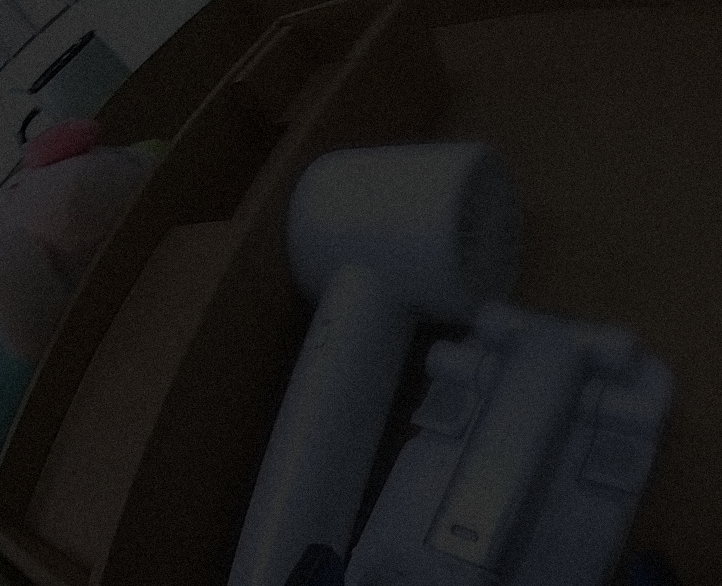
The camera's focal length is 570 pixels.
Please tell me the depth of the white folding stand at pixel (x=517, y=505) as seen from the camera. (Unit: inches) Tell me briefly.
4.6 inches from the camera.

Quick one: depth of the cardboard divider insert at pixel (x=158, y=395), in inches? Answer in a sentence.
The cardboard divider insert at pixel (x=158, y=395) sits about 5.7 inches away.

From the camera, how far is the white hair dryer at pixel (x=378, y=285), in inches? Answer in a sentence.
It's roughly 6.4 inches from the lens.

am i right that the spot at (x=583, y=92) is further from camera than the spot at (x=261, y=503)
yep

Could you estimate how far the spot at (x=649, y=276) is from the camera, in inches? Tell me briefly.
6.4 inches, roughly.

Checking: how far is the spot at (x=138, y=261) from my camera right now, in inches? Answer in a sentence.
Its depth is about 8.6 inches.

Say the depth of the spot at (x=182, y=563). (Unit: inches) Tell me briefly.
Looks like 5.5 inches.

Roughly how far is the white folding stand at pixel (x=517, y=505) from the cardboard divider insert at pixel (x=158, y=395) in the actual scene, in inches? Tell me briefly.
Around 3.8 inches, point to point.

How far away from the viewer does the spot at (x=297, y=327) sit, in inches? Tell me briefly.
Estimated at 7.1 inches.

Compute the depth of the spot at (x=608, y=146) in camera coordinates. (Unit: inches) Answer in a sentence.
It's roughly 8.1 inches from the lens.

